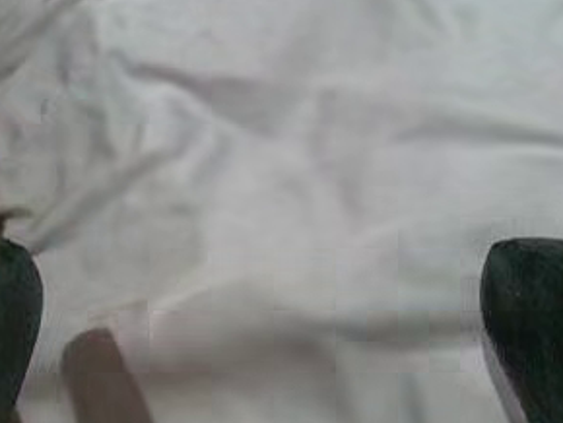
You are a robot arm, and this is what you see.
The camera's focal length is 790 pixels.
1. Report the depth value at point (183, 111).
Around 0.16 metres.
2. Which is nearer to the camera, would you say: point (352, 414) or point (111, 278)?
Point (352, 414).
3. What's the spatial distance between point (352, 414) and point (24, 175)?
Around 0.09 metres.
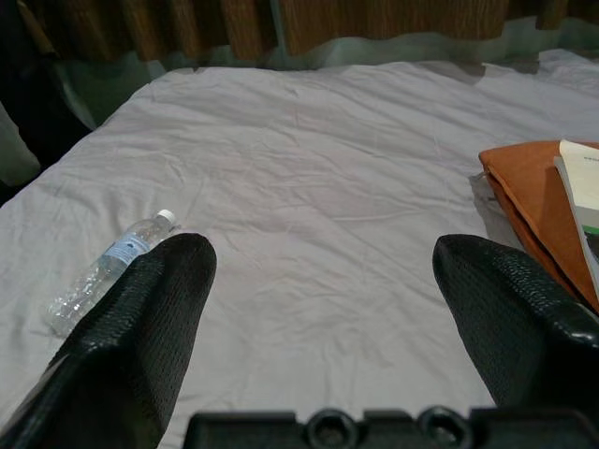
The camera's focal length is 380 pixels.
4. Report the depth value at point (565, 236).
Around 0.34 metres.
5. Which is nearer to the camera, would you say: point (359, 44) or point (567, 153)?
Point (567, 153).
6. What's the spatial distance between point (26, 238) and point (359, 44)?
Around 0.85 metres.
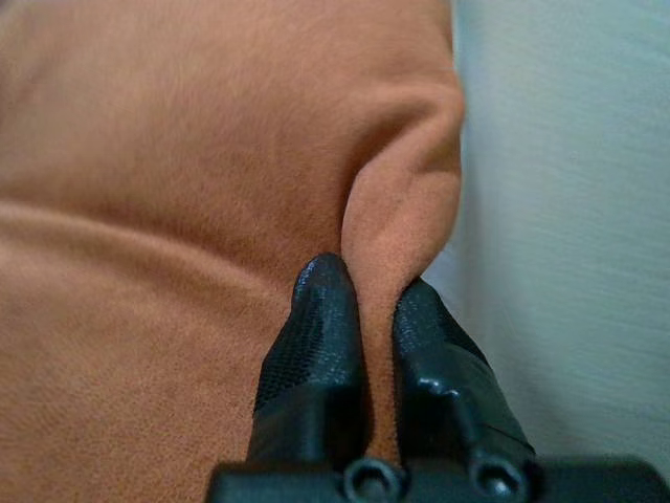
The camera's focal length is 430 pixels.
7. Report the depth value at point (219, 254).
Around 0.11 metres.
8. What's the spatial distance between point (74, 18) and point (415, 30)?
Around 0.11 metres.
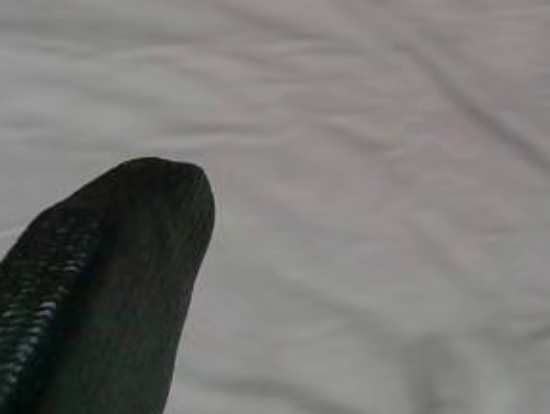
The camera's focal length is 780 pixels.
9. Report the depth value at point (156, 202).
Around 0.09 metres.
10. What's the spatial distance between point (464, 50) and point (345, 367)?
Around 0.28 metres.
